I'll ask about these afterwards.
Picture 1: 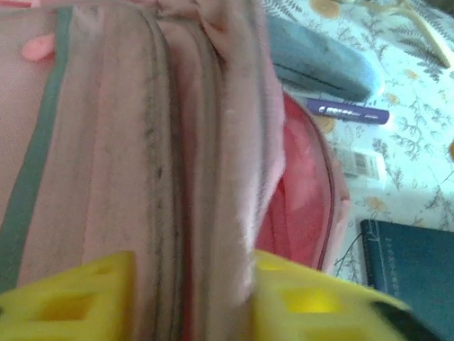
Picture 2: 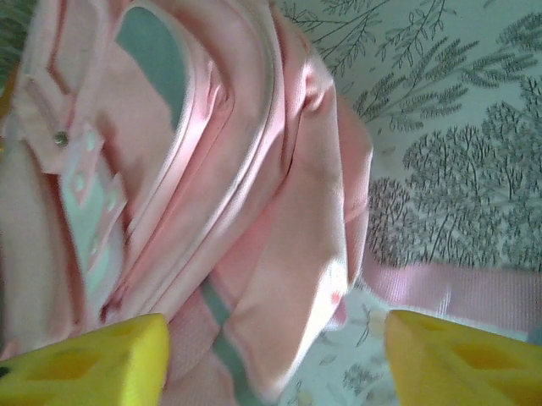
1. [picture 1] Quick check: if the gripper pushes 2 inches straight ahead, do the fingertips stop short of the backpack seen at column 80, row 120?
yes
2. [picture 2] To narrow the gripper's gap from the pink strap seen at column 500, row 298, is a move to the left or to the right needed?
right
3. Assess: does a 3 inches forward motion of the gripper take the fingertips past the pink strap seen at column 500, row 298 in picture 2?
yes
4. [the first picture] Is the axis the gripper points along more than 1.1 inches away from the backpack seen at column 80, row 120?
yes
